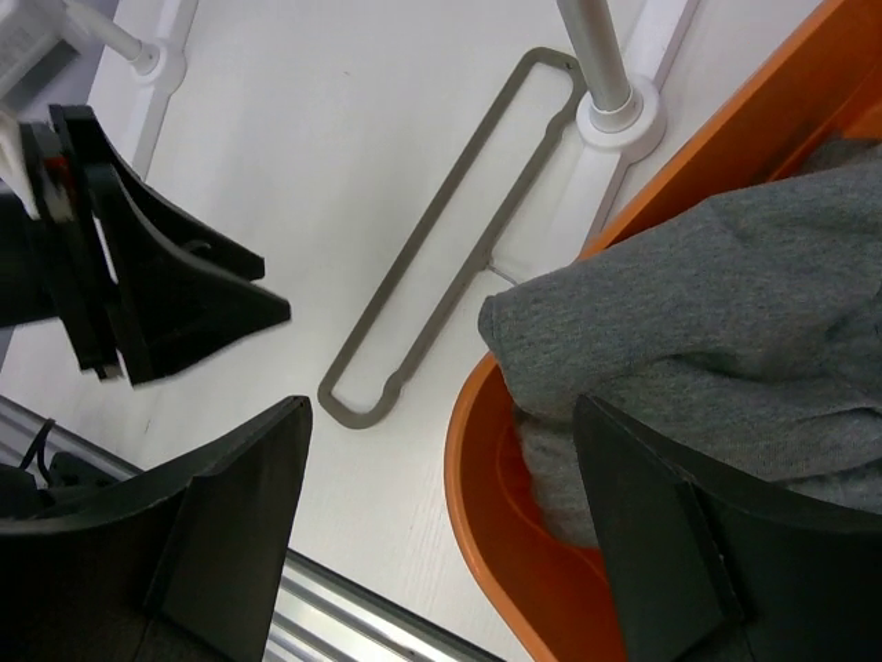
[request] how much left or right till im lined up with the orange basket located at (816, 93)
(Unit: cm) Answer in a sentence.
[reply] The off-center distance of the orange basket from the gripper centerline is 17.4 cm to the right.
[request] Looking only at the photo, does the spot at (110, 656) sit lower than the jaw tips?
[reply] Yes.
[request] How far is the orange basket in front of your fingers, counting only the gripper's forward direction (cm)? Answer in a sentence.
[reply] The approach depth from the fingertips to the orange basket is about 16.4 cm.
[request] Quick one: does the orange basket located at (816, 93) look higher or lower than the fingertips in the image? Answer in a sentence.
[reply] The orange basket located at (816, 93) is higher in the image.
